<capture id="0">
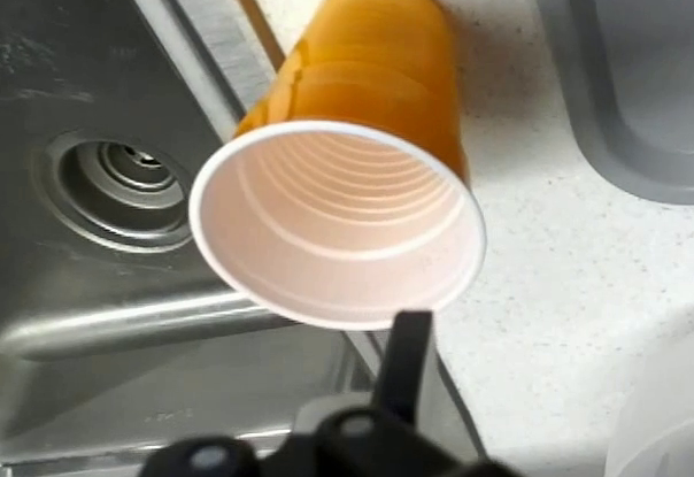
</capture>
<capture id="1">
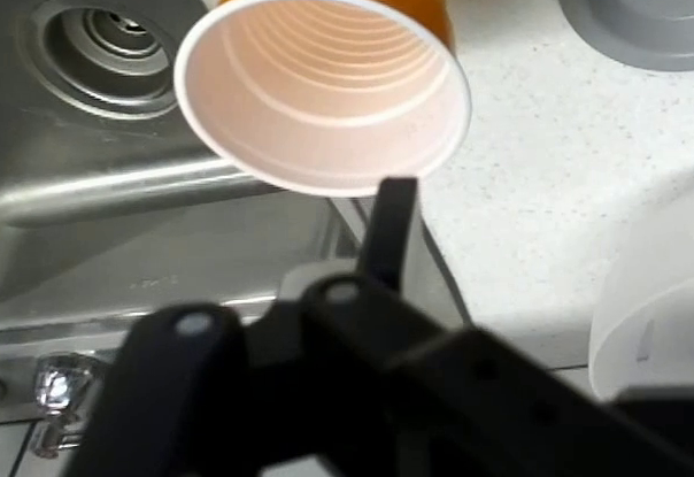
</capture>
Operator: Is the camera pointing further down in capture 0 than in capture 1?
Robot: No.
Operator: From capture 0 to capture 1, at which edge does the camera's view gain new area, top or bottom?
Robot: Bottom.
